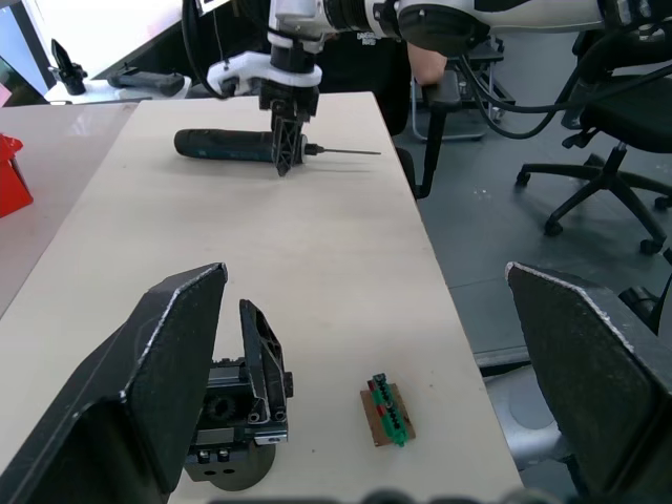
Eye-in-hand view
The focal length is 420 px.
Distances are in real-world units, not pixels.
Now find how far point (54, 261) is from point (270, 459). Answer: Around 11.7 inches
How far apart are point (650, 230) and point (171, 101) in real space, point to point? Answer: Around 57.4 inches
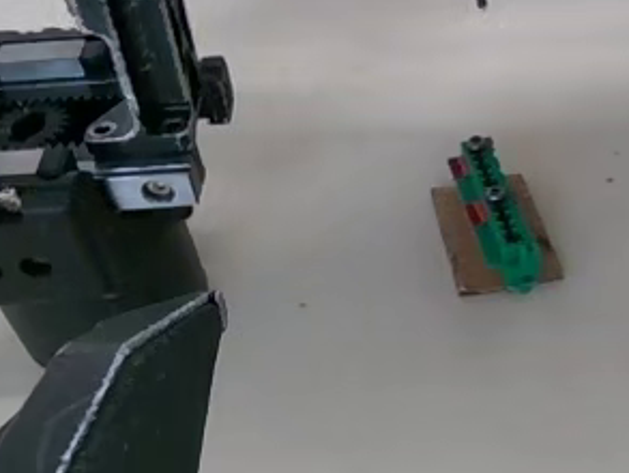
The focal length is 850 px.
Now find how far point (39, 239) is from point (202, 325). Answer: Around 3.3 inches
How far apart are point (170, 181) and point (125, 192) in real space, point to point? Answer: Around 0.4 inches
